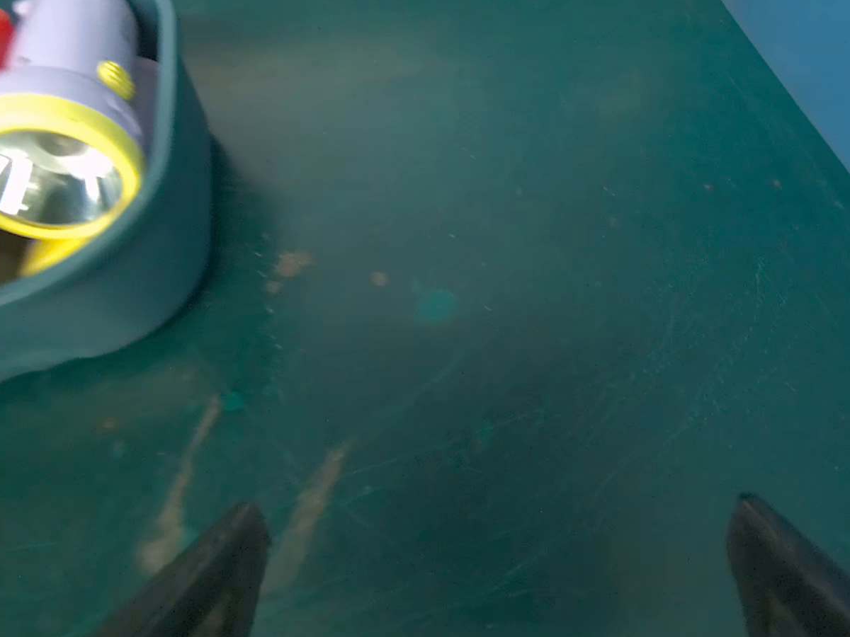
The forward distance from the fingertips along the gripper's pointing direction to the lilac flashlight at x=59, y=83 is 10.1 centimeters.
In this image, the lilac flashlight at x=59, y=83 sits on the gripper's left.
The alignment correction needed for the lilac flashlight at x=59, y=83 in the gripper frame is 13.8 centimeters to the left and 7.0 centimeters up.
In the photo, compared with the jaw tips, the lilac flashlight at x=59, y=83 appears higher.
